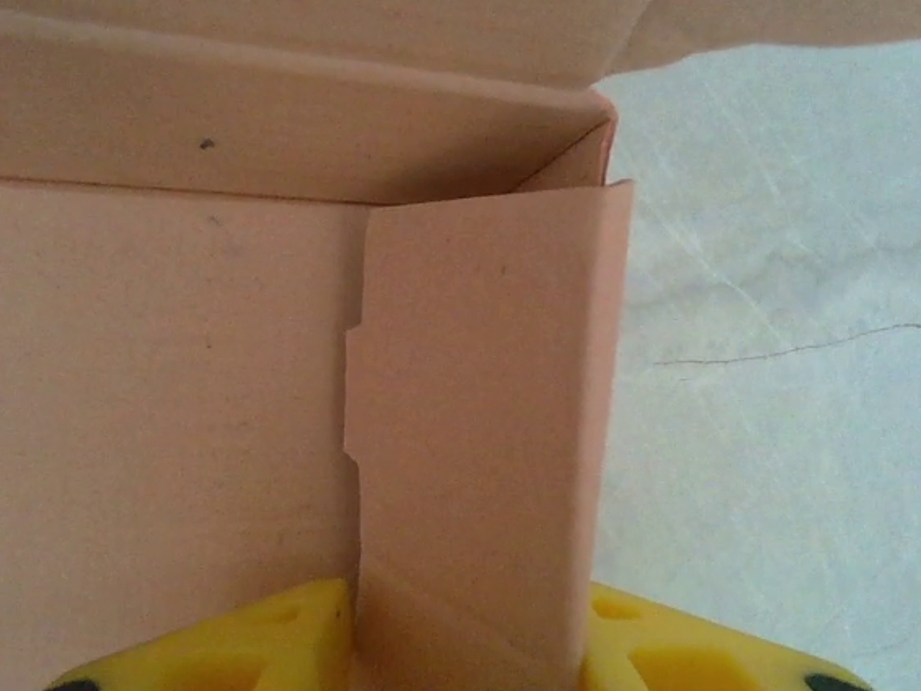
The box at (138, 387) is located 6 cm from the end effector's fingertips.
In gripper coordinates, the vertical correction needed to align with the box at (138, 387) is 3 cm up.
